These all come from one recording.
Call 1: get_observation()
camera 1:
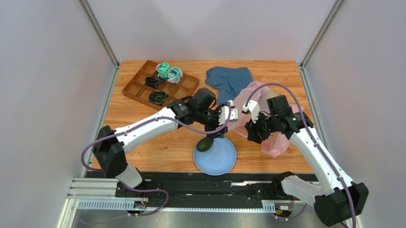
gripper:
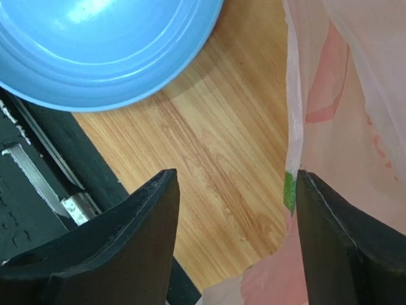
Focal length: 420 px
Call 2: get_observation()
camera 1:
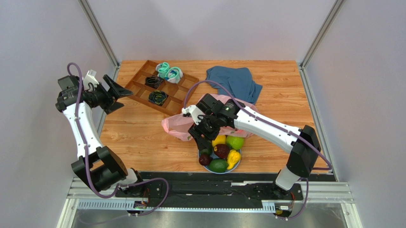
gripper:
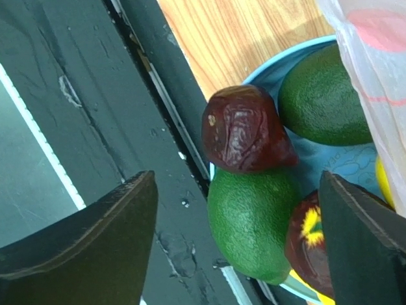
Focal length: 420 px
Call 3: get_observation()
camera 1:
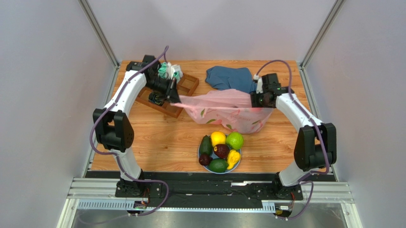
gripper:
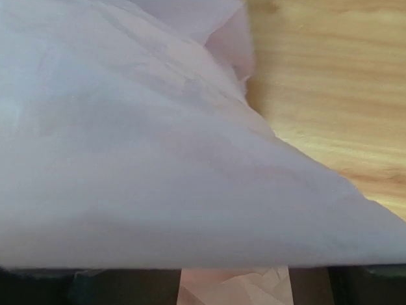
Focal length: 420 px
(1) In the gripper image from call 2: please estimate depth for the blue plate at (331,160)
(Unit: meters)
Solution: About 0.264 m.
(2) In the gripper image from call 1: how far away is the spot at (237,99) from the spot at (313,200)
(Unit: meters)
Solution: About 0.188 m.
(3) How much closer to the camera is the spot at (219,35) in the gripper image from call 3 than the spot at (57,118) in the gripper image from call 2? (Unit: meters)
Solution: 0.078 m.
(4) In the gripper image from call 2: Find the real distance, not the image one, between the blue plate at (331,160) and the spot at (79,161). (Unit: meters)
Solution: About 0.215 m.
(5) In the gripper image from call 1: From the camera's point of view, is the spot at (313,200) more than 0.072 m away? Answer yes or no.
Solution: Yes.
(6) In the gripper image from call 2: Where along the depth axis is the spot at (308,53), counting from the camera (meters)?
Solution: About 0.239 m.
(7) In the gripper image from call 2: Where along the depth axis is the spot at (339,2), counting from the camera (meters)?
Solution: About 0.129 m.
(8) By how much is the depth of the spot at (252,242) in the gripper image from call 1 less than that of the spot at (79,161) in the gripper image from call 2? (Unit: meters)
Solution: 0.051 m.
